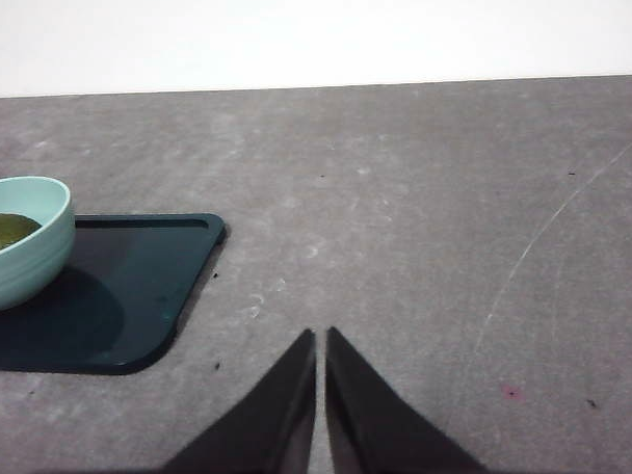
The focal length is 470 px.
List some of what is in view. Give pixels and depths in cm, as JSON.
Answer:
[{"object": "bowl", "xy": [21, 256], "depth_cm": 28.5}, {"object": "tray", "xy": [133, 295], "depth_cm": 32.0}]

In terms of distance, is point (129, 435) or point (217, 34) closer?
point (129, 435)

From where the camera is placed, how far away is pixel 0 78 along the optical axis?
29.07 inches

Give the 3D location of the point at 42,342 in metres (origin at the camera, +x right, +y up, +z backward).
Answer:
(-0.167, -0.065, -0.290)

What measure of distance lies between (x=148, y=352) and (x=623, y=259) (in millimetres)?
307

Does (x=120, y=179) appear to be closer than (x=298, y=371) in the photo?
No

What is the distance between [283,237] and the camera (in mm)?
367

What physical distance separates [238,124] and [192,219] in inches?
9.02

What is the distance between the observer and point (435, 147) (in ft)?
1.566

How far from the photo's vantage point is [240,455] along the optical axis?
7.0 centimetres

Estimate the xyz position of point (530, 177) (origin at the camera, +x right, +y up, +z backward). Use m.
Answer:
(0.187, 0.052, -0.410)

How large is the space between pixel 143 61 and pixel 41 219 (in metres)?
0.418

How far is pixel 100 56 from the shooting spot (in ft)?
2.281

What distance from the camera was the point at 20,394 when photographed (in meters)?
0.263

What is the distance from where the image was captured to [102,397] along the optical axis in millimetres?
257

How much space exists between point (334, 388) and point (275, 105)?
0.569 meters

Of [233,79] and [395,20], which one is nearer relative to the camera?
[395,20]

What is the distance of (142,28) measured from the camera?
0.662 meters
